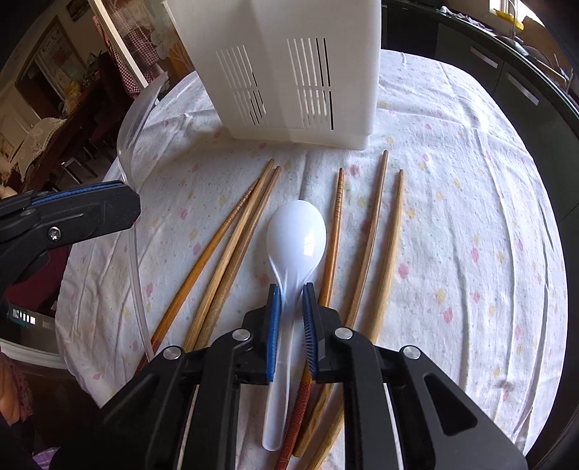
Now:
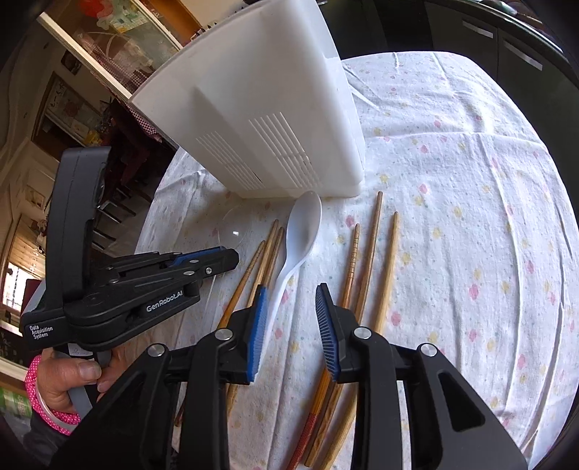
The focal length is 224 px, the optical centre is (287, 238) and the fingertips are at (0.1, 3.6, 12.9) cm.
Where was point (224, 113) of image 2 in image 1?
[263, 25]
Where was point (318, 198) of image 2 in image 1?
[322, 145]
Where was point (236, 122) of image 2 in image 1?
[272, 37]
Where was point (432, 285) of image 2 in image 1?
[437, 241]
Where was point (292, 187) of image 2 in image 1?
[298, 126]
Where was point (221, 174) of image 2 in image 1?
[223, 103]
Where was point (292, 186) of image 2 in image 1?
[299, 125]
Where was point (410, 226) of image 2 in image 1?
[414, 185]
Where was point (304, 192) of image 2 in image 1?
[308, 135]
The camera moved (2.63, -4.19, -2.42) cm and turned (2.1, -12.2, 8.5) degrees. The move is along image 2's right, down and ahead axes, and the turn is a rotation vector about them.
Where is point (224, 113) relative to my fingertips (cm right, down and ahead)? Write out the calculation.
Match in image 1: (263, 25)
Lens distortion: too large to triangulate
Estimated depth ≈ 11.7 cm
Right of the camera ≈ -3.9 cm
Down from the camera ≈ -7.6 cm
From the fingertips = (right, down, depth) − fingertips = (-3.9, -7.6, 11.7) − (0.1, 3.6, 12.9) = (-4.0, -11.2, -1.2) cm
Between the fingers? no
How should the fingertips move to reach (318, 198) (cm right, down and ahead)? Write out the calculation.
Match in image 1: (322, 145)
Lens distortion: too large to triangulate
Estimated depth ≈ 18.1 cm
Right of the camera = (x − centre x) × depth / focal length = (318 − 287) × 18.1 / 224 = 2.5 cm
Down from the camera = (y − centre y) × depth / focal length = (198 − 238) × 18.1 / 224 = -3.2 cm
From the fingertips = (right, down, depth) − fingertips = (2.5, -3.2, 18.1) − (0.1, 3.6, 12.9) = (2.4, -6.8, 5.2) cm
Between the fingers? no
